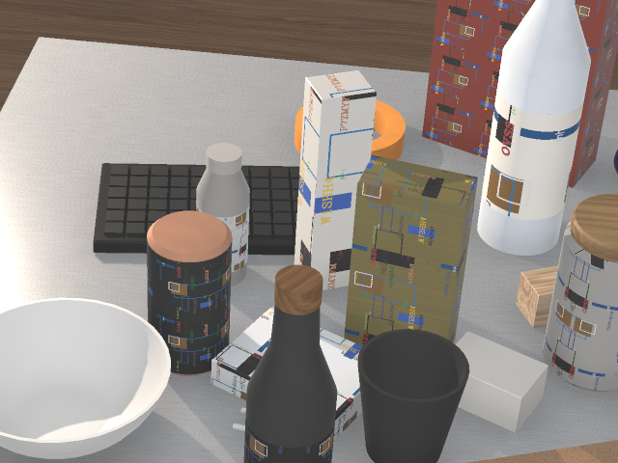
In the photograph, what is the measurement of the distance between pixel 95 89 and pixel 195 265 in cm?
48.7

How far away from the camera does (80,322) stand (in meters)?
1.191

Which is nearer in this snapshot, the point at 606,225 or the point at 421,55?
the point at 606,225

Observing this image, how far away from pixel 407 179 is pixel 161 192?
314 mm

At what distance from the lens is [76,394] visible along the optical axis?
3.842 ft

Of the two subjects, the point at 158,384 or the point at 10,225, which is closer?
the point at 158,384

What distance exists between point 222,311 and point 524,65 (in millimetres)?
333

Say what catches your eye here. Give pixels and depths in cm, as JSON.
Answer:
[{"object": "can", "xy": [189, 287], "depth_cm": 114.5}, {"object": "bowl", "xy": [76, 376], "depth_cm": 118.5}]

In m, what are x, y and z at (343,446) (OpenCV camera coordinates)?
(0.026, 0.165, 1.145)

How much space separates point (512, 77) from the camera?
1.273m

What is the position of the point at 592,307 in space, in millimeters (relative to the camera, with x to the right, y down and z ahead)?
(221, 59, 1162)

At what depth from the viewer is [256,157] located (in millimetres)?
1474

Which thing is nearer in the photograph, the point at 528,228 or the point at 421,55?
the point at 528,228

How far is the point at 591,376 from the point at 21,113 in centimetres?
65.4

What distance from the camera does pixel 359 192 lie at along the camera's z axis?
3.781 feet

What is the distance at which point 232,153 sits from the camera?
4.083 feet

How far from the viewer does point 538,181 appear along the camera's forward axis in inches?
51.79

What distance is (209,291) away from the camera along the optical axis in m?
1.153
